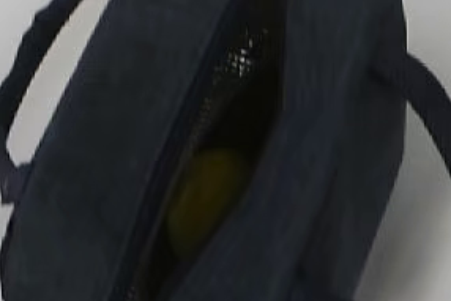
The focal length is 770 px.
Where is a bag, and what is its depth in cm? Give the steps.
Location: (287, 38)
Endpoints: (8, 223), (436, 81)
Span in the image = √((436 − 8)² + (223 − 81)²) = 451 px
Real span ≈ 18.7 cm
Distance = focal length × real span ÷ span in the image = 770 × 18.7 ÷ 451 = 31.9 cm
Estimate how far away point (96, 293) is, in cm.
30.8
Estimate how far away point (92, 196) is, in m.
0.305
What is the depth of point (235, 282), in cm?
30.1
